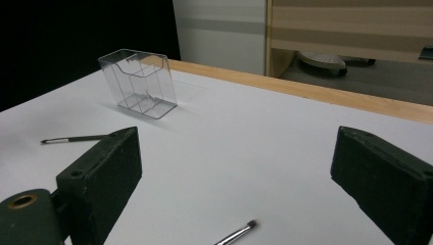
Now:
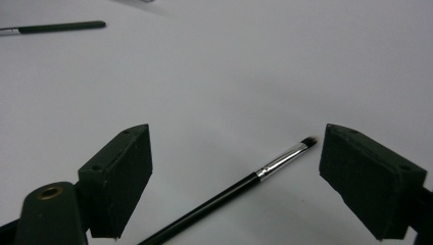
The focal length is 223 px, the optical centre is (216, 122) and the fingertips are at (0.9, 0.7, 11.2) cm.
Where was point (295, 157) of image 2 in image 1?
[242, 234]
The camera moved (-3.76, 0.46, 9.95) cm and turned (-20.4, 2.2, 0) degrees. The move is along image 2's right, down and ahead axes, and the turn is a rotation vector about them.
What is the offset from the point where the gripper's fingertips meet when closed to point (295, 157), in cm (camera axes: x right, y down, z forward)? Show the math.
Same point in image 1: (242, 234)
Lens distortion: small
With the camera's turn undone = (242, 234) rotated by (20.4, -2.2, 0) degrees = (231, 146)
Disparity in x = 231 - 295 = -64 px
Pixels from centre = 231 - 216 = 15 px
Depth = (focal length × move right - pixels from centre × move ahead) / disparity = (223 × (-3.76) - 15 × 9.95) / (-64) = (-838.48 - 149.25) / (-64) = -987.73 / (-64) = 15.4 cm
Right of the camera = (x - centre x) × depth / focal length = (295 - 216) × 15.4 / 223 = 5.5 cm
Down from the camera = (y - centre y) × depth / focal length = (157 - 122) × 15.4 / 223 = 2.4 cm
From the fingertips = (right, down, depth) - fingertips = (5.5, 2.4, 15.4) - (0.9, 0.7, 11.2) = (4.6, 1.7, 4.2) cm
Would the fingertips close on that exact spot? no
